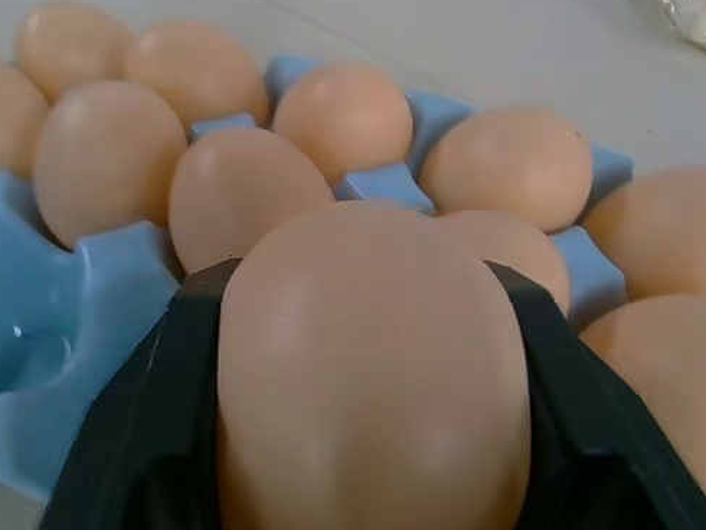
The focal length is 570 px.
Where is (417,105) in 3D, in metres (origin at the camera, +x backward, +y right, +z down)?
(-0.177, 0.020, -0.050)

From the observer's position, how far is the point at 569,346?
0.068 metres

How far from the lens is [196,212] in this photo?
12.2 cm

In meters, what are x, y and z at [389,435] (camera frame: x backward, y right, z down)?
(-0.059, 0.004, 0.017)

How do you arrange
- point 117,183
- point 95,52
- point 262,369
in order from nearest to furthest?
1. point 262,369
2. point 117,183
3. point 95,52

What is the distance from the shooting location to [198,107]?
0.519 feet

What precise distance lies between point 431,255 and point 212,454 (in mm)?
34

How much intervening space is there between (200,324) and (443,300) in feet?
0.094

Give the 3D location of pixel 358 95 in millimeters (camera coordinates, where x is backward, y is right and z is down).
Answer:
(-159, 1, -48)

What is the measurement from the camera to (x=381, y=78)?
0.552 feet

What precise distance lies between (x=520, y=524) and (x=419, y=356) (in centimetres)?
2.3

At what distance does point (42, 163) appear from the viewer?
13.0 cm

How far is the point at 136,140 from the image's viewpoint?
0.131 metres

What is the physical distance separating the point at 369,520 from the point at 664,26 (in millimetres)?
338

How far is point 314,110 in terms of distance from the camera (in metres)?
0.155

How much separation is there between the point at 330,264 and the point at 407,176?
97mm

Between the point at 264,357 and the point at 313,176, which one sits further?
the point at 313,176

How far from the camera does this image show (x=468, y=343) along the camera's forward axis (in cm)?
6.4

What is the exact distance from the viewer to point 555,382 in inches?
2.51

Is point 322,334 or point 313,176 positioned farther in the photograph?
point 313,176

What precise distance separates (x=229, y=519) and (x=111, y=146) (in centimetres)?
9.4

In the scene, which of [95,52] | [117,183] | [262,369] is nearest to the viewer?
[262,369]

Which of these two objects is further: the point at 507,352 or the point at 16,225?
the point at 16,225
